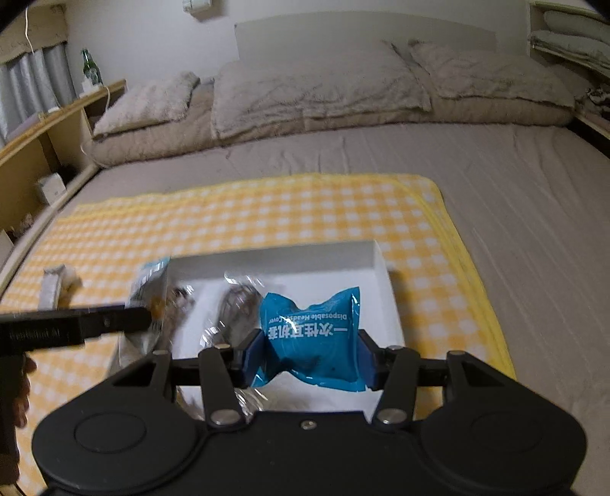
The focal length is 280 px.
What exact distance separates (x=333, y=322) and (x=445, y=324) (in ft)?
0.787

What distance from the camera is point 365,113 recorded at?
76.4 cm

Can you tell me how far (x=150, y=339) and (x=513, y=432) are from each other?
0.201 m

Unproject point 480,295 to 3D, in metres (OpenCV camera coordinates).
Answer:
(0.224, 0.040, 0.329)

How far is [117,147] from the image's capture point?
776 mm

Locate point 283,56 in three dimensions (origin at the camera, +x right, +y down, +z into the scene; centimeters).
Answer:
(-11.3, -83.3, 90.8)

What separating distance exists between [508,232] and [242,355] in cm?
48.4

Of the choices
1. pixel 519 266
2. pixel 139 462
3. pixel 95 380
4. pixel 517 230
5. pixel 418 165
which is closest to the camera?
pixel 139 462

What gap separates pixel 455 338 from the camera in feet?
0.952

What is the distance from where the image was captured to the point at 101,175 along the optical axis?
0.789 meters

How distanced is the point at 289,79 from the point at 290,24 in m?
0.366

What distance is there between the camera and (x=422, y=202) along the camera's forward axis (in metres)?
0.481

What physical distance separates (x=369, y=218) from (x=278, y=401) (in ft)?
1.077

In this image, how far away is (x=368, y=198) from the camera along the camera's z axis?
1.657 ft

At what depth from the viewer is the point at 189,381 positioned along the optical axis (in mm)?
84

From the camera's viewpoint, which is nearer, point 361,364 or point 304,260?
point 361,364

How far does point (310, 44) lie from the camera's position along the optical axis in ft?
2.932

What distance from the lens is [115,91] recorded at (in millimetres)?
855

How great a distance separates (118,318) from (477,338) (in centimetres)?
34.6

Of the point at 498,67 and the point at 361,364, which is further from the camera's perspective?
the point at 498,67

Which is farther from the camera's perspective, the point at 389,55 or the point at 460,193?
the point at 389,55

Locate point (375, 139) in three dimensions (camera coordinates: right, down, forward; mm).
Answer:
(173, -342, 706)

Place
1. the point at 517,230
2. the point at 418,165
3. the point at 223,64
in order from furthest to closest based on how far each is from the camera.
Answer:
the point at 223,64, the point at 418,165, the point at 517,230
